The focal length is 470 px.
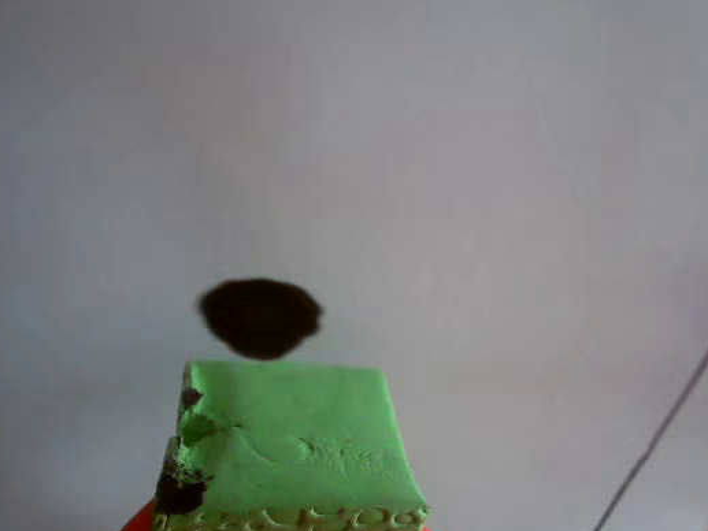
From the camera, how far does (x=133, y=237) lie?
95mm

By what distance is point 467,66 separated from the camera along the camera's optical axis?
90 mm

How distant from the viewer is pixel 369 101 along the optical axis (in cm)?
9.0

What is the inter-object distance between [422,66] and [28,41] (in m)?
0.07

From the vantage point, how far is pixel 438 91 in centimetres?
9.1

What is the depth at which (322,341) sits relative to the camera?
0.11 meters

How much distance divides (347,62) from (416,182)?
0.03m

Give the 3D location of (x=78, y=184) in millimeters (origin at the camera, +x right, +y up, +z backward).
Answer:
(-52, 15, -89)

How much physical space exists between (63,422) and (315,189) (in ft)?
0.28

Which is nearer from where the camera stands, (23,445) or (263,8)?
(263,8)

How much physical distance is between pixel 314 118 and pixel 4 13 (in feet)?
0.17

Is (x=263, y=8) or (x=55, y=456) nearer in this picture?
(x=263, y=8)

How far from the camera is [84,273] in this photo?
0.10 m

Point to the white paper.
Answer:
[518,162]

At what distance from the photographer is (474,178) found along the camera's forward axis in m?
0.10

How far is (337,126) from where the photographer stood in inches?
3.59

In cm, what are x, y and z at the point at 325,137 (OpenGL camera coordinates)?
(-0.5, 2.4, -9.2)
